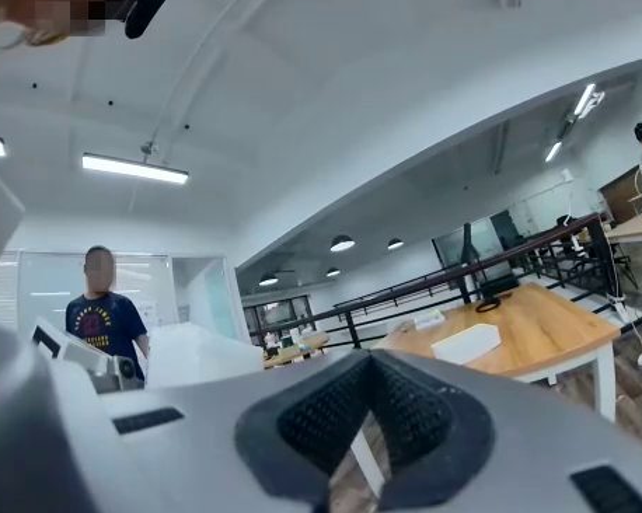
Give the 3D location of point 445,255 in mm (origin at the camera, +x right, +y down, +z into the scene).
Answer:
(4200, 9, 6416)

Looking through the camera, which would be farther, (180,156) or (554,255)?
(180,156)

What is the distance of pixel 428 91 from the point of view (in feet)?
5.335

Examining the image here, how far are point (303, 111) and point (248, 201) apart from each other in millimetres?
1728

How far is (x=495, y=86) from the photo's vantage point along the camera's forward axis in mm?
1179

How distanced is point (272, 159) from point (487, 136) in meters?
4.761

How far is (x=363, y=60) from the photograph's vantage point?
206.9 cm

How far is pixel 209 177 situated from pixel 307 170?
2021 mm

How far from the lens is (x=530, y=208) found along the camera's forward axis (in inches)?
173.58

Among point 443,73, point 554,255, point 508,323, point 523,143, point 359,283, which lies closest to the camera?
point 508,323

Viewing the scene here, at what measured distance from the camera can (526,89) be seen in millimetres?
985

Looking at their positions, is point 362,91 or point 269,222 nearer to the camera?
point 362,91

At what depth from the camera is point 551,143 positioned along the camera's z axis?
3189 mm

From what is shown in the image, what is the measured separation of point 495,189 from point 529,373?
290.19 inches

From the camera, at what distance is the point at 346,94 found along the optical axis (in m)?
2.264

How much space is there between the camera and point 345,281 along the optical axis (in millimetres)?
8089

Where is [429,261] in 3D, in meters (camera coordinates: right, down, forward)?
(3.563, 0.192, 6.387)

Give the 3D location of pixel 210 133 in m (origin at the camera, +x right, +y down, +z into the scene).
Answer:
(-1.671, -1.736, 2.761)

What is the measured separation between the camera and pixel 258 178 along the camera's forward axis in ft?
11.248

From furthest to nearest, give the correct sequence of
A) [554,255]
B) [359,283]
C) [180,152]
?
[359,283]
[180,152]
[554,255]

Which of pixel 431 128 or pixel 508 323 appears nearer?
pixel 508 323

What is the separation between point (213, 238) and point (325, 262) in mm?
4202

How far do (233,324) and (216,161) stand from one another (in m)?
2.667
